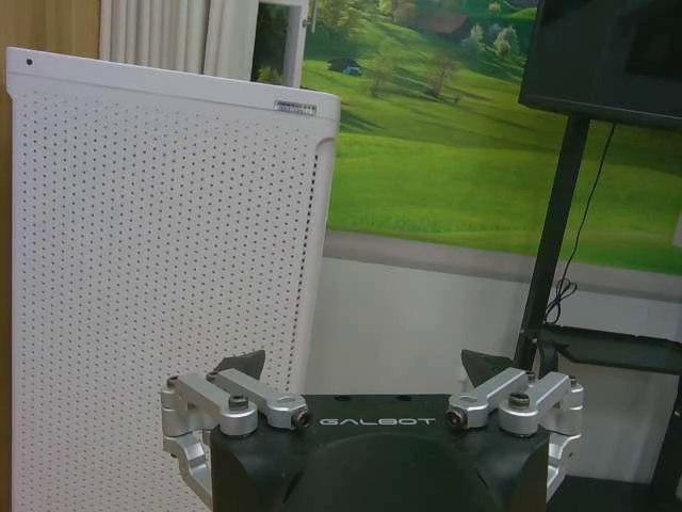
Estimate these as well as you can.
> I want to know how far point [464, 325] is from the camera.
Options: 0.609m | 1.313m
1.313m
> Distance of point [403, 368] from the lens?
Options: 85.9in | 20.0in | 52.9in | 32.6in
52.9in
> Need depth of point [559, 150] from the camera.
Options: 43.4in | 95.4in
43.4in
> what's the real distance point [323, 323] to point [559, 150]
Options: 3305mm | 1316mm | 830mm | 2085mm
830mm
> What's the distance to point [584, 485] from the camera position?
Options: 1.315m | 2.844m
1.315m
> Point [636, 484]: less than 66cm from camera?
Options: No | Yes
No
